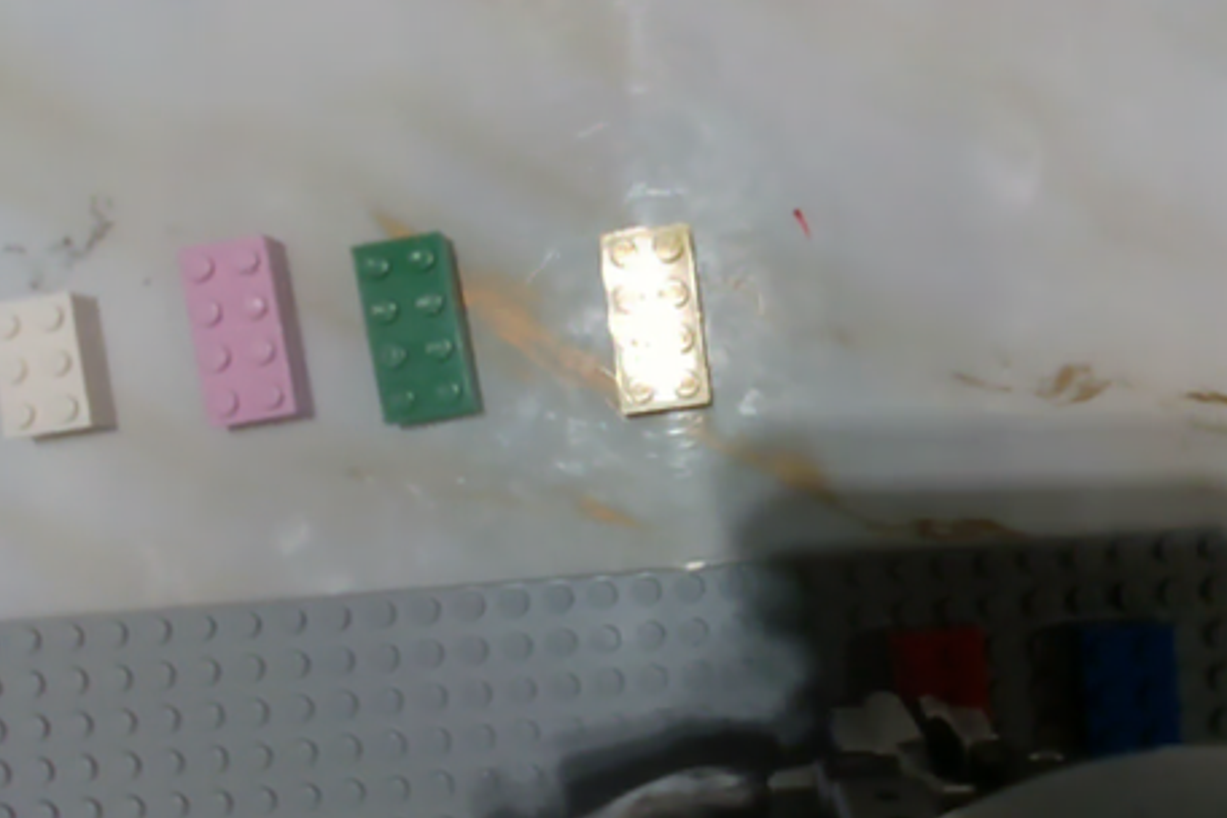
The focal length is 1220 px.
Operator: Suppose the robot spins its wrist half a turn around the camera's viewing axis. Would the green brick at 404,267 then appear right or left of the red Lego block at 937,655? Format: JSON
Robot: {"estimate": "right"}
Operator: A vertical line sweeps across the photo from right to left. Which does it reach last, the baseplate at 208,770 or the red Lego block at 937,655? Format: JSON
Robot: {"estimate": "the baseplate"}
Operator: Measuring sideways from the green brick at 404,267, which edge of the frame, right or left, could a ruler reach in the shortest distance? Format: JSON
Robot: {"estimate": "left"}
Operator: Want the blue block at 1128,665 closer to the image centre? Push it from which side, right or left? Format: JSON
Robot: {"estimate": "right"}
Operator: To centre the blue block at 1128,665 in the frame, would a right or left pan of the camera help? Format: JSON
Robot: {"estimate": "right"}
